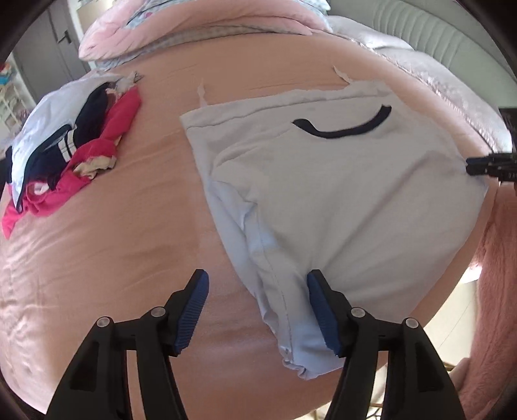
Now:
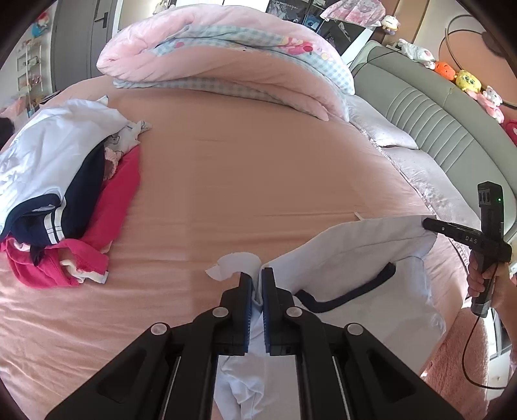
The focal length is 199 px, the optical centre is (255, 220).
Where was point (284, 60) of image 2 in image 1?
out of view
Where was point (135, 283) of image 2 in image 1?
[140, 157]
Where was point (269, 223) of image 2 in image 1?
[262, 90]
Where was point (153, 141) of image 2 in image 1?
[149, 80]
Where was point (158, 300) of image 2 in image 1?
[161, 160]
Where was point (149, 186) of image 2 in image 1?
[150, 101]
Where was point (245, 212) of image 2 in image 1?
[238, 89]
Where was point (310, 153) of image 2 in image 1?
[296, 53]
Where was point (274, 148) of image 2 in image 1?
[260, 54]
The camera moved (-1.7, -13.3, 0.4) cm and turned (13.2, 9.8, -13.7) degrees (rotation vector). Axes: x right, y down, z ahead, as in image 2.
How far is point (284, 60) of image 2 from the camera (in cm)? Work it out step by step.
In image 1: out of view, so can't triangulate
Estimated depth ~ 47.7 cm
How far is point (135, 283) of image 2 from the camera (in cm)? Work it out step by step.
In image 1: (140, 157)
Lens distortion: too large to triangulate
Estimated depth ~ 18.3 cm
